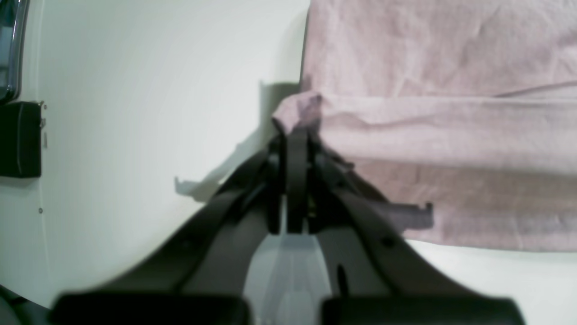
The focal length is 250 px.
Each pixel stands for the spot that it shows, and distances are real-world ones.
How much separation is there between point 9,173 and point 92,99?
0.119 m

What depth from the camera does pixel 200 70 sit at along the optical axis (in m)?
0.203

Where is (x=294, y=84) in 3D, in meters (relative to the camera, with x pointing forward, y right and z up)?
(0.178, 0.001, 0.059)

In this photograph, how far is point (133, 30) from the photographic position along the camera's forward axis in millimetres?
226

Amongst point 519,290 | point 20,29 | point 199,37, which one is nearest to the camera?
point 519,290

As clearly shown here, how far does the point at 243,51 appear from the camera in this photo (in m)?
0.190

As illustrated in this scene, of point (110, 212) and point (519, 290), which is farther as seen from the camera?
point (110, 212)

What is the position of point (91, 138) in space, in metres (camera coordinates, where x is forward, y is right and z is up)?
(0.245, -0.204, 0.027)

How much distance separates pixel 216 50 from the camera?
0.198m

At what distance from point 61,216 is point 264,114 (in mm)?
255

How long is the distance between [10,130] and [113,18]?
6.17 inches

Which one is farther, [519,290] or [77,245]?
[77,245]

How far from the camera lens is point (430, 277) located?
0.053 metres

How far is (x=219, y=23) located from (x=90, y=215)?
8.89 inches

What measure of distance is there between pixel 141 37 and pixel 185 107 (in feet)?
0.278

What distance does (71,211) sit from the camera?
25.3cm

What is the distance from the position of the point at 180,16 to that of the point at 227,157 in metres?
0.130

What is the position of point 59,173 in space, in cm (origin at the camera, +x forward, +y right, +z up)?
(25.8, -25.0, -0.9)

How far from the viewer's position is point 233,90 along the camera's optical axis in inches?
7.63

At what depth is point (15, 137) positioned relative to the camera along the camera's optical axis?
24.3cm

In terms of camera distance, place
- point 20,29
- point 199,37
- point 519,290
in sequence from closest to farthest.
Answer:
point 519,290, point 199,37, point 20,29

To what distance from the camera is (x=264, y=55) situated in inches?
7.28
